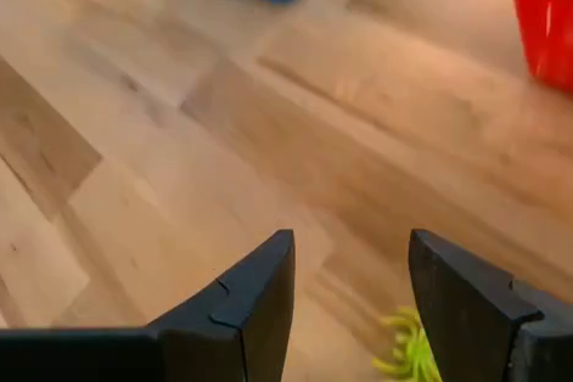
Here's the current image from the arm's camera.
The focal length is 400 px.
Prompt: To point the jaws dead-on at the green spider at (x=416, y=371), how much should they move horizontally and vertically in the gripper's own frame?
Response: right 21 millimetres, down 49 millimetres

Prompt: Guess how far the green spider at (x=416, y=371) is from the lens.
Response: 128 millimetres

